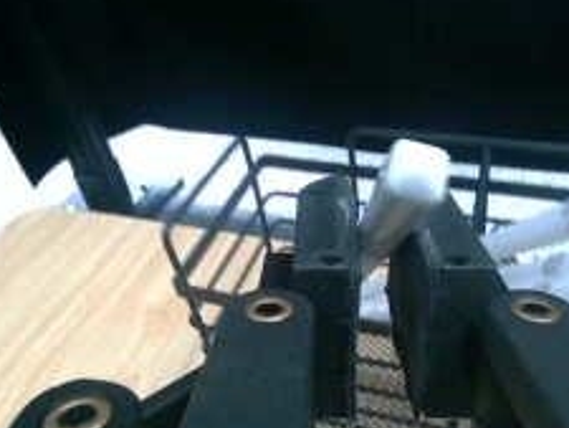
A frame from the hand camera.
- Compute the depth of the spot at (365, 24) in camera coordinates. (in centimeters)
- 108.9 cm
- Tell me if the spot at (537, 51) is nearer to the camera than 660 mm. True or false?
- false
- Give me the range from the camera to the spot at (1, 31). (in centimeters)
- 118.2 cm
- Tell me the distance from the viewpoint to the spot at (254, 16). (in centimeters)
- 117.8 cm
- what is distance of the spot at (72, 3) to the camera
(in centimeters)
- 125.2 cm
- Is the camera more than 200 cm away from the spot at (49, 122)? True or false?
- false
